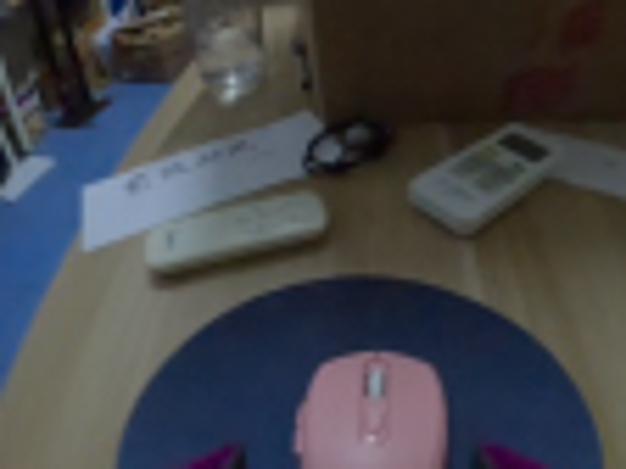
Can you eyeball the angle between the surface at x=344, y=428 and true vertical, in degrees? 74°
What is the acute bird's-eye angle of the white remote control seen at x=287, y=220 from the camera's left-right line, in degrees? 13°
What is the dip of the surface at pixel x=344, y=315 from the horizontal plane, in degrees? 1°
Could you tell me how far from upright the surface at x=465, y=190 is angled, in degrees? 87°
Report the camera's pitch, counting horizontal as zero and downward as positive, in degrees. 41°
